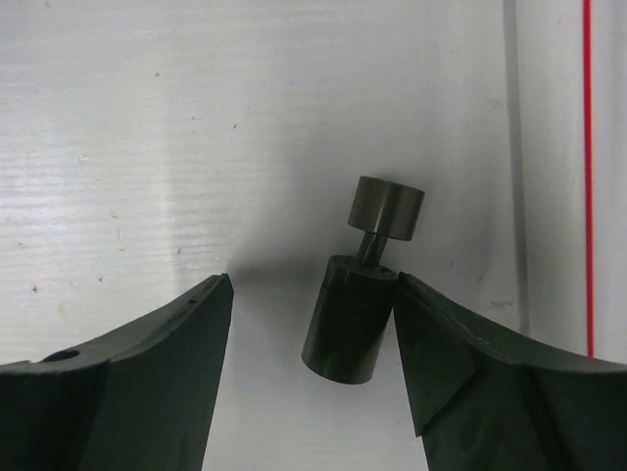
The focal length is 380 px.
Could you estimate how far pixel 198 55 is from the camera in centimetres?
13.9

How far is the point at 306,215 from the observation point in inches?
5.88

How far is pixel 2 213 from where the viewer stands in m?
0.15

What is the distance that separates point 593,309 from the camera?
0.441ft

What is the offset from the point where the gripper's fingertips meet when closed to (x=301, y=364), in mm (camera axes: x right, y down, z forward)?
(-4, 35, 12)

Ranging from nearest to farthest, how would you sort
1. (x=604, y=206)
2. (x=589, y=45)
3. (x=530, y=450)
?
(x=530, y=450)
(x=589, y=45)
(x=604, y=206)

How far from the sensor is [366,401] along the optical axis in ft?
0.54

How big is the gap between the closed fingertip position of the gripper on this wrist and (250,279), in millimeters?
25

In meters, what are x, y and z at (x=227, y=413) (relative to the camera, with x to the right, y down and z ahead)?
(-0.038, 0.076, 0.166)

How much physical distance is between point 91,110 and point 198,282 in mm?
77

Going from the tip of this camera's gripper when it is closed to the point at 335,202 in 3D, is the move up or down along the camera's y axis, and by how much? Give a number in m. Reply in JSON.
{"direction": "up", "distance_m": 0.032}

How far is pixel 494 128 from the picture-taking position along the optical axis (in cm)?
14.1

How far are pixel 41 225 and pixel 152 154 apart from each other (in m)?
0.06

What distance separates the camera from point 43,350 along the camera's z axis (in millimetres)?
164

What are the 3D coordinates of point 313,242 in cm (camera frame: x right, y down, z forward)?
(-0.1, 0.1, 15.1)

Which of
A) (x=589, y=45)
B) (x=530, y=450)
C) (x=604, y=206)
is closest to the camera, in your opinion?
(x=530, y=450)

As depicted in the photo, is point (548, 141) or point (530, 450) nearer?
point (530, 450)

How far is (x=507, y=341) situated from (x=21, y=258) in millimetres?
180

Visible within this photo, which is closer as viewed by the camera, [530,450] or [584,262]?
[530,450]

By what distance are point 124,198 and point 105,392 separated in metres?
0.10

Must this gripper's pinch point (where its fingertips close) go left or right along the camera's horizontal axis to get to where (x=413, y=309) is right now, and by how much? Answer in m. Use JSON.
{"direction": "right", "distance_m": 0.033}

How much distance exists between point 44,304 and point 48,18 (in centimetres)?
11.2

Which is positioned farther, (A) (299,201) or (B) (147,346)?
(A) (299,201)

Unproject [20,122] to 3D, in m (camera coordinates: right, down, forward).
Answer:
(-0.114, -0.046, 0.146)

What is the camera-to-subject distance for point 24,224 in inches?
6.05

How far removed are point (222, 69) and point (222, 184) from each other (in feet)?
0.14

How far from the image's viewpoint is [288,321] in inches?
6.20
